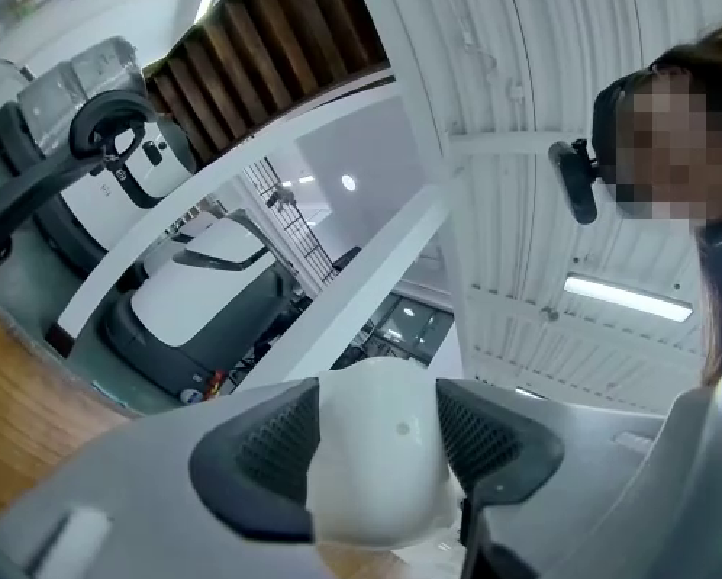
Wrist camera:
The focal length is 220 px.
[request] Compare the depth of the spot at column 421, row 282 and the spot at column 528, row 308; which is closer to the camera?
(A) the spot at column 528, row 308 (B) the spot at column 421, row 282
[reply] (A)
[request] Is the spot at column 345, row 335 less than 0.6 m away from where the picture was taken?
(A) No (B) Yes
[reply] (A)
[request] If I'm looking through this camera, how far away is the spot at column 548, row 264?
(A) 1.7 m (B) 3.6 m
[reply] (A)
[request] the depth at the spot at column 474, row 96?
(A) 1.9 m (B) 3.1 m (C) 1.1 m (D) 0.7 m
[reply] (C)
[request] How far is the spot at column 435, row 290 away from the spot at column 528, row 308?
(A) 2.8 m (B) 4.9 m (C) 8.3 m
[reply] (B)
[request] i need the depth for the spot at column 435, row 290
(A) 10.5 m (B) 7.1 m (C) 4.7 m
[reply] (B)
